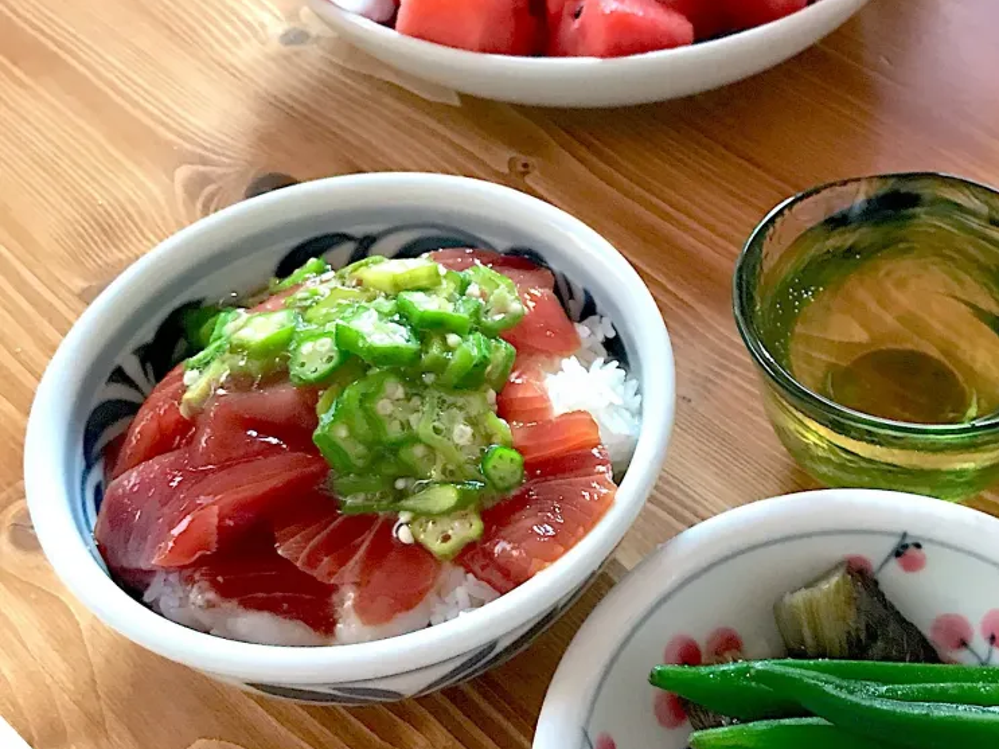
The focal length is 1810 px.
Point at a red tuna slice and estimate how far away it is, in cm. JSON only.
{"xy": [194, 504], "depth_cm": 37.5}
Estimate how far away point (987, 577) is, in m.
0.375
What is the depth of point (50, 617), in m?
0.420
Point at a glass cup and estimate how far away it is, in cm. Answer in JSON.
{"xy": [914, 330], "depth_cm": 44.2}
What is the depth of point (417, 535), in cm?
37.9
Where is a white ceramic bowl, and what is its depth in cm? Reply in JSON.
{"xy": [273, 249], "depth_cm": 42.4}
